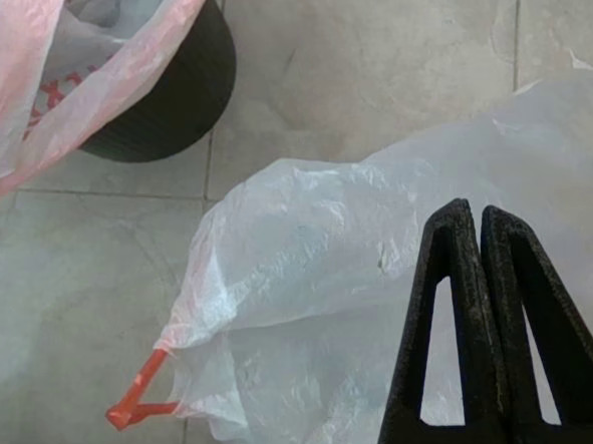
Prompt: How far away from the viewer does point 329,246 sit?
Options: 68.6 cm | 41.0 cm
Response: 41.0 cm

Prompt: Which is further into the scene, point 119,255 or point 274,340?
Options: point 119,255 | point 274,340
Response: point 119,255

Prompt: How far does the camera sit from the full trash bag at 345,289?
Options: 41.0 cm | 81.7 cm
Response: 41.0 cm

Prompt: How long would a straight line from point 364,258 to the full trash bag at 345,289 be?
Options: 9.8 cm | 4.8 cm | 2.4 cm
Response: 2.4 cm

